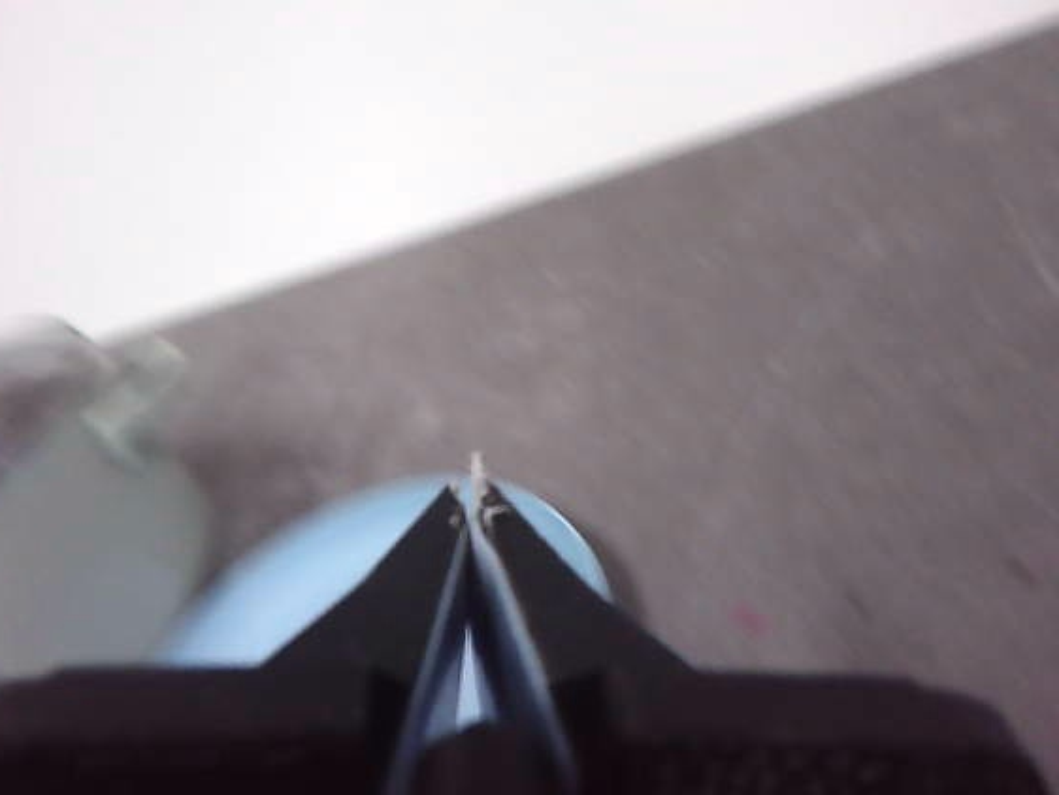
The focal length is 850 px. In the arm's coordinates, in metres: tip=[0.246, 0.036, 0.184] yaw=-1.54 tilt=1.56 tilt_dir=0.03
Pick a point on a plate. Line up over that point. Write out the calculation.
Plate: at (308, 579)
Going straight down, the gripper lands: below the picture
Offset right in the picture ≈ -0.131 m
Offset up in the picture ≈ 0.218 m
Picture right, in the arm's axes = (cos(yaw), sin(yaw)) = (cos(-1.54), sin(-1.54)) = (0.031, -1.000)
Picture up, in the arm's axes = (-sin(yaw), cos(yaw)) = (1.000, 0.031)
Move = offset right × picture right + offset up × picture up = -0.131 × (0.031, -1.000) + 0.218 × (1.000, 0.031) = (0.214, 0.138) m
Target = tip + move = (0.246, 0.036) + (0.214, 0.138) = (0.460, 0.174) m
Distance to move = √(0.214² + 0.138²) = 0.255 m
Lined up before moving (within 0.02 m)? 0.255 ≥ 0.02, so no
